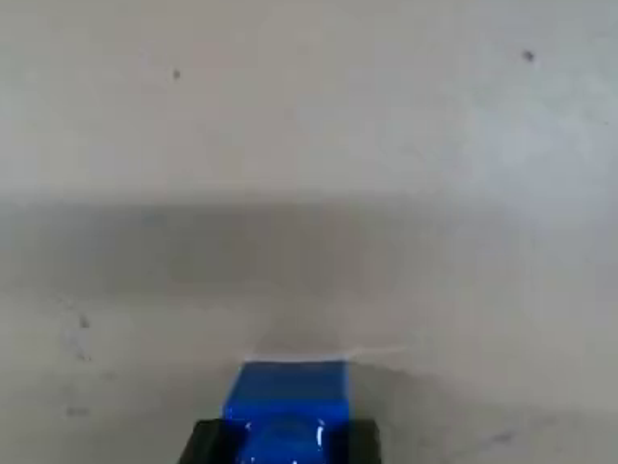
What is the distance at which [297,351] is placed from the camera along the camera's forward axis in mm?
188

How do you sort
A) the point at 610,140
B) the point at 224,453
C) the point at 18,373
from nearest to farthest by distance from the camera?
the point at 224,453 → the point at 610,140 → the point at 18,373

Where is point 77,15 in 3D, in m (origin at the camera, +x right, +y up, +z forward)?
(-0.069, 0.065, 0.188)

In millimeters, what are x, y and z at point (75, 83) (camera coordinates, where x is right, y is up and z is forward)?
(-70, 45, 190)

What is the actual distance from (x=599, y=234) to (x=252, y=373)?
0.11 metres

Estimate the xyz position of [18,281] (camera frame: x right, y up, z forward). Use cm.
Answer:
(-9.0, -1.5, 19.6)

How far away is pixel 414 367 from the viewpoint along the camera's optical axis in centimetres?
18.5

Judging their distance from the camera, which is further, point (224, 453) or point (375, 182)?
point (375, 182)

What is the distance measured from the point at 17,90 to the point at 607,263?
18.2 cm

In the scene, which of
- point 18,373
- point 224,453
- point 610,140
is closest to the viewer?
point 224,453

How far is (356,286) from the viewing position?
0.18m

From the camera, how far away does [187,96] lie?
0.612 ft

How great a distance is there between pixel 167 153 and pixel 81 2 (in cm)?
5.2

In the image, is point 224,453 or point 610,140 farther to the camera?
point 610,140

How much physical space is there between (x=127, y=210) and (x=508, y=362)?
122 mm

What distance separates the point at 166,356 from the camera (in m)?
0.19

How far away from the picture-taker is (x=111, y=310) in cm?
19.3

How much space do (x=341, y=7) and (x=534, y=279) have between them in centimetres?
9.6

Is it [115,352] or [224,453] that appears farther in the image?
[115,352]

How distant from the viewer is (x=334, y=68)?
181mm

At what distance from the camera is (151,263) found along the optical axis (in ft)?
0.63

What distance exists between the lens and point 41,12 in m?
0.19

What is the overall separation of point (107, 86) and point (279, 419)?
11.1 cm
